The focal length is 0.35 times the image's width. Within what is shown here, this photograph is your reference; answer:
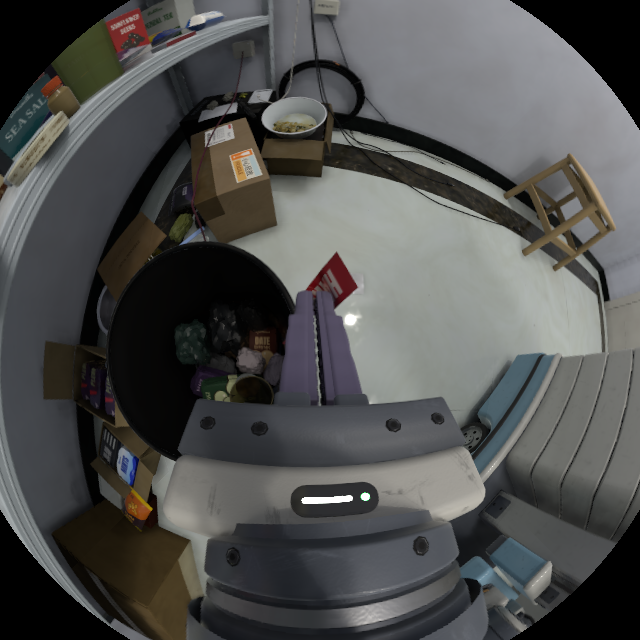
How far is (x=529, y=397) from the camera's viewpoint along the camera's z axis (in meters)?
0.354

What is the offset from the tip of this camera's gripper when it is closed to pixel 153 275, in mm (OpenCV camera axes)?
(-228, -48, 81)

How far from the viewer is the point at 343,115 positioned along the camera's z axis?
2.018 ft

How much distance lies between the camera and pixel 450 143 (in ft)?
2.037

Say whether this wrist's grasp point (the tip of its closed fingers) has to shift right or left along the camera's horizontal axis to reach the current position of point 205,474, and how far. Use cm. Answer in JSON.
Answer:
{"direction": "left", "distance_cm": 2.2}

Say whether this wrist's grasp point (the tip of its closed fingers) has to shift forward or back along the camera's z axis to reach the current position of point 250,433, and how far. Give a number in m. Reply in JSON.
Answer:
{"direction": "back", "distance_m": 0.116}

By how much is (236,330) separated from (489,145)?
115.6cm

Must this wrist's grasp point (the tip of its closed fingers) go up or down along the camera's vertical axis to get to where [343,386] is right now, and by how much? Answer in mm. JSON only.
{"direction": "down", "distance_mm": 39}

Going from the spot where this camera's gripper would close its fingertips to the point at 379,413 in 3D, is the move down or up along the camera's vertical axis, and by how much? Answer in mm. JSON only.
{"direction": "down", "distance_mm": 41}

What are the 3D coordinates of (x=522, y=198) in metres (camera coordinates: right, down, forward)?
(1.065, -0.639, 0.707)

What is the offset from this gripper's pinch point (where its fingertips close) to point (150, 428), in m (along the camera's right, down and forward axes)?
(-0.221, 0.159, 0.046)

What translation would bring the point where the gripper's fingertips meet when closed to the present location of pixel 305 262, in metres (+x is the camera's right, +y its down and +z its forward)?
(-0.033, -0.134, 0.397)

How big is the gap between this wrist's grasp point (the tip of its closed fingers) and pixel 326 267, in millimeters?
27

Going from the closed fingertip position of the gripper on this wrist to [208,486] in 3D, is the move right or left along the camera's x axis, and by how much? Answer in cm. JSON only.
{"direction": "left", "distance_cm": 2.0}

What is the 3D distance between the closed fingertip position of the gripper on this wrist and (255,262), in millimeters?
115

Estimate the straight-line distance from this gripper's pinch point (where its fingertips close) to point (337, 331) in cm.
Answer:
5.7

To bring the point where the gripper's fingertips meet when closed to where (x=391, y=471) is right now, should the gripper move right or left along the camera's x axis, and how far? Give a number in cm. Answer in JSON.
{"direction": "right", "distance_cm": 2.2}

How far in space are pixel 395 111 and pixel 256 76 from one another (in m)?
0.541

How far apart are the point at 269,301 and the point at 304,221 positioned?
13.57 inches

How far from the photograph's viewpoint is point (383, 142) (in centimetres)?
68.6
